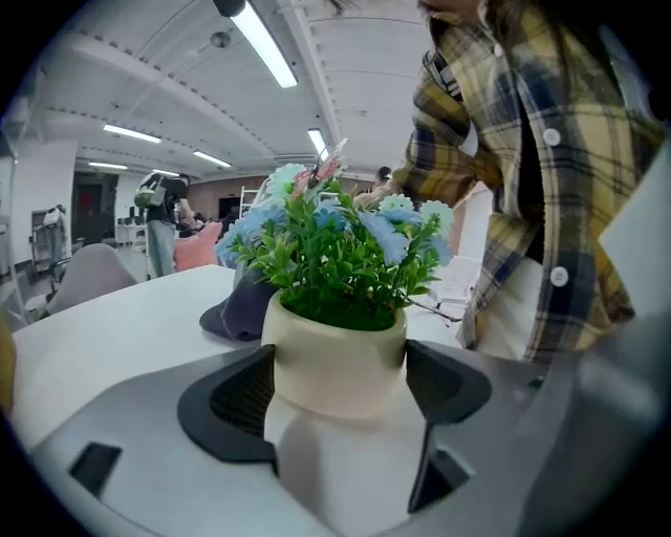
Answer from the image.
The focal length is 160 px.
Q: i need the depth for the spot at pixel (305, 134)
A: 2.77 m
Q: i need the depth for the spot at pixel (296, 144)
A: 3.19 m
Q: i need the depth for the spot at pixel (287, 159)
A: 3.73 m
Q: i need the depth for the spot at pixel (211, 242)
A: 1.93 m
Q: i need the depth for the spot at pixel (352, 160)
A: 3.89 m
Q: i need the depth for the spot at pixel (387, 124)
A: 2.15 m
